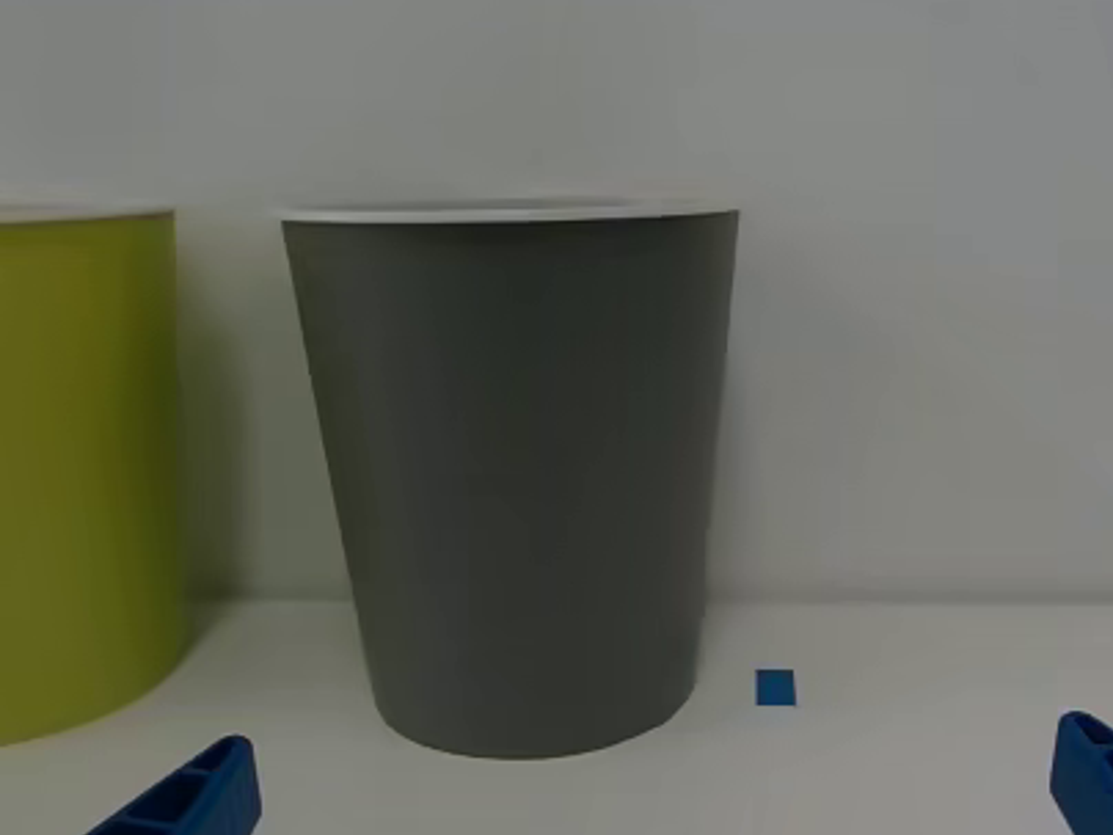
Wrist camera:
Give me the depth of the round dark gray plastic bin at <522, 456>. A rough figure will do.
41 centimeters
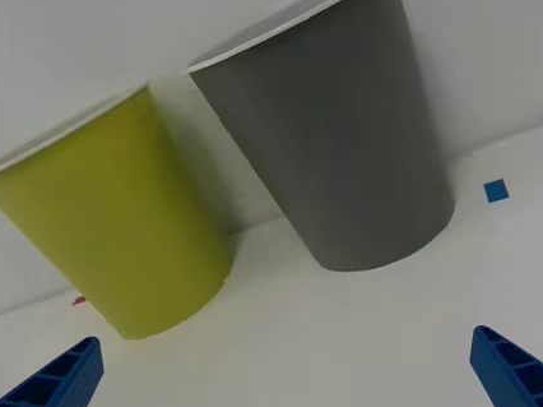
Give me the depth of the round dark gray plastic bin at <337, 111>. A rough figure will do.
38 centimeters
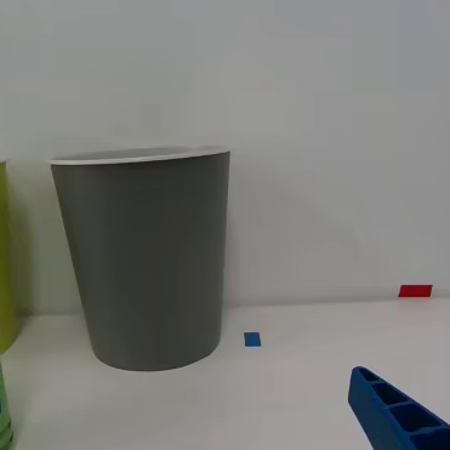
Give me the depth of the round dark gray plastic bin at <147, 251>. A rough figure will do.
46 centimeters
